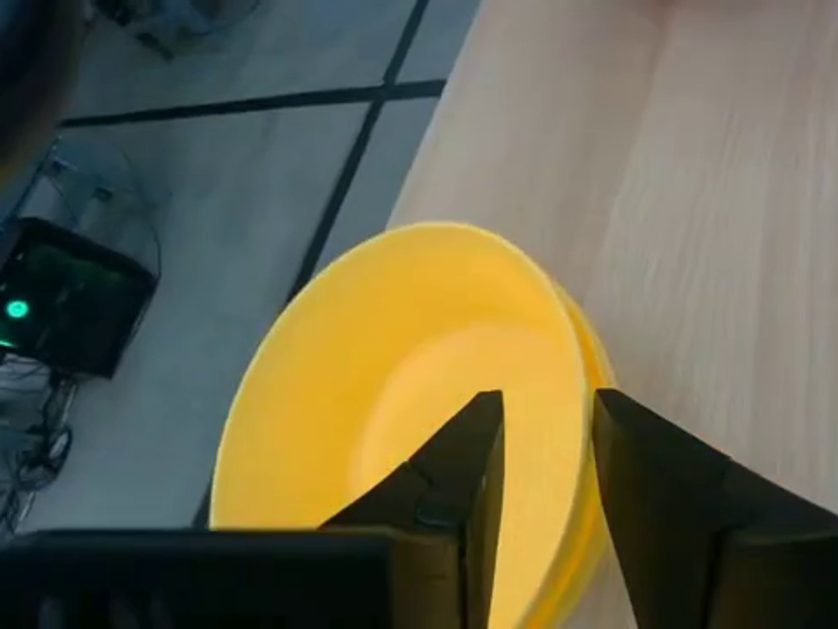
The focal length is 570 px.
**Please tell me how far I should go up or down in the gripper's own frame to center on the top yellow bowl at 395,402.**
Down 32 millimeters

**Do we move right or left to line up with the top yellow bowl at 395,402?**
Left

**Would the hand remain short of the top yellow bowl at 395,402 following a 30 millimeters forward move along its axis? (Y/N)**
Y

